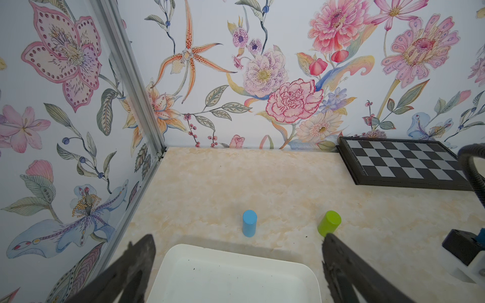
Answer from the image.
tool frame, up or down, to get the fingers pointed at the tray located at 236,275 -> down
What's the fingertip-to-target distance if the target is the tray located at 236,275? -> 28.5 centimetres
